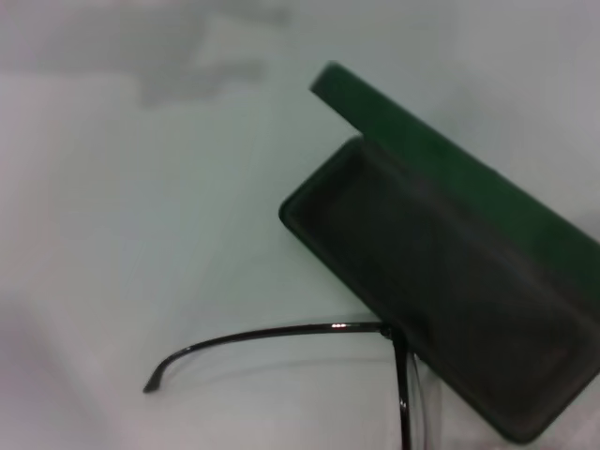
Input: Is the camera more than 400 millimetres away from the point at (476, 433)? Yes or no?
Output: no
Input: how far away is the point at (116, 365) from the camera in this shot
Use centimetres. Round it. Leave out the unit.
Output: 29
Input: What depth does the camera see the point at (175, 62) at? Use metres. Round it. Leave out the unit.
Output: 0.36
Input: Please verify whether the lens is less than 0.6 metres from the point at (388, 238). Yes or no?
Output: yes
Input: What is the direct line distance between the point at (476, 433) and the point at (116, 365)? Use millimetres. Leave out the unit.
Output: 174
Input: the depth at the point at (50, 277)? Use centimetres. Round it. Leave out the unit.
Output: 32
